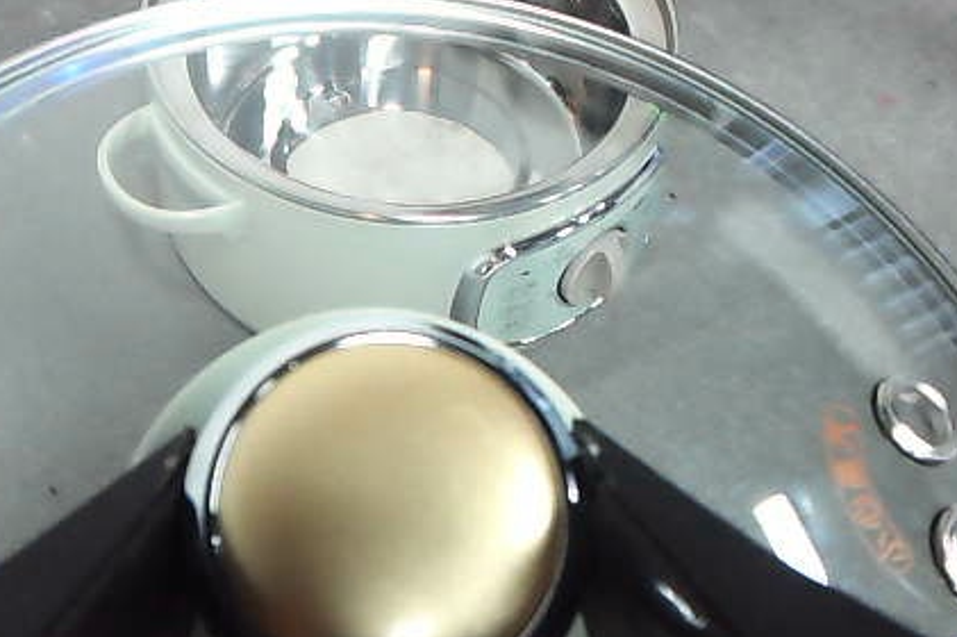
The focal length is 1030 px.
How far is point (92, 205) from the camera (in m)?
0.560
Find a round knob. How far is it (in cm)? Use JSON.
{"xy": [392, 508], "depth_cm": 10.3}
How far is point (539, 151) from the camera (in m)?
0.525
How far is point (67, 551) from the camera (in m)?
0.096
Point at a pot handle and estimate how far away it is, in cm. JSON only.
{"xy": [210, 219], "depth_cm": 41.0}
